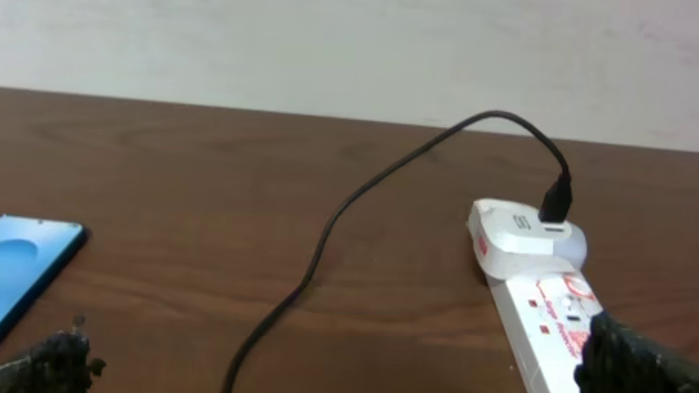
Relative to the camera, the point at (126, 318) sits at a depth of 31.0 cm.
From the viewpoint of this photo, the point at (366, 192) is 47.5 cm away.
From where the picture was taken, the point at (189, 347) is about 29.6 cm away.
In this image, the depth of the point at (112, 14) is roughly 55.4 cm.
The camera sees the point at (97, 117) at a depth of 55.2 cm.
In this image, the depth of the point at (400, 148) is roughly 56.6 cm.
